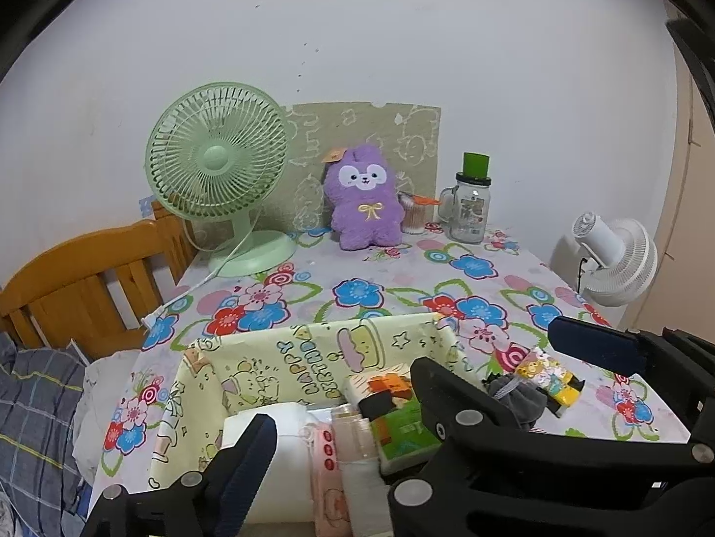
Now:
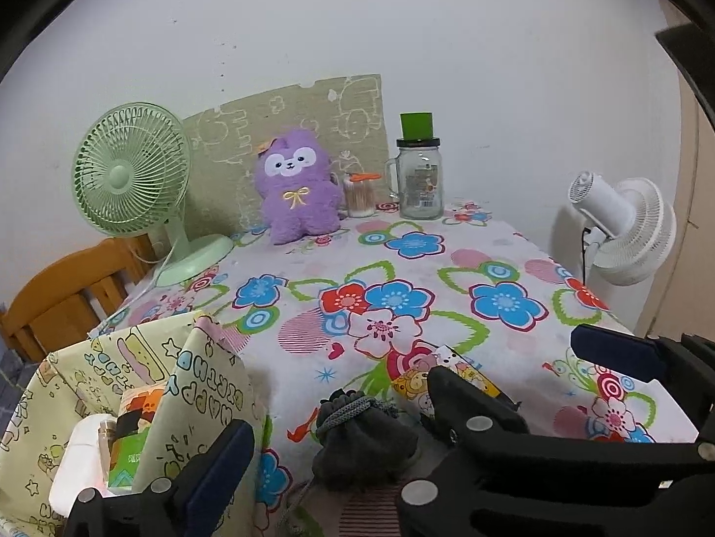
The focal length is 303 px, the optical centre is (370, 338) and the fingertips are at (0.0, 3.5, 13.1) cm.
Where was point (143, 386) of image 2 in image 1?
[368, 372]
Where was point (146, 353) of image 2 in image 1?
[371, 343]
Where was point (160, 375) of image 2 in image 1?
[373, 363]
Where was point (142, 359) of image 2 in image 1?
[362, 348]
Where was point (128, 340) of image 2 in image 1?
[355, 330]
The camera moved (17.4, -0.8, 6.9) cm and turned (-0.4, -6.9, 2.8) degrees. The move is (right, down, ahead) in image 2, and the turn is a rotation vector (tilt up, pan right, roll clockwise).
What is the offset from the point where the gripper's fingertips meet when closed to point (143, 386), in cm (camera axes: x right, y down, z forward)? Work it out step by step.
In image 1: (368, 372)
Lens distortion: too large to triangulate
Estimated depth: about 15.3 cm
Right of the camera: about -14.7 cm
Down from the camera: about 3.1 cm
From the fingertips = (right, down, depth) - fingertips = (-14.7, 3.1, 15.3) - (0.0, 3.5, 13.1) = (-14.7, -0.4, 2.2) cm
Between the fingers? no
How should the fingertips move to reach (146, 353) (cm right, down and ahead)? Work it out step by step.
In image 1: (371, 343)
Lens distortion: too large to triangulate
Estimated depth: about 15.7 cm
Right of the camera: about -14.6 cm
Down from the camera: about 1.0 cm
From the fingertips = (right, down, depth) - fingertips = (-14.6, 1.0, 15.7) - (0.0, 3.5, 13.1) = (-14.6, -2.5, 2.6) cm
Between the fingers? no
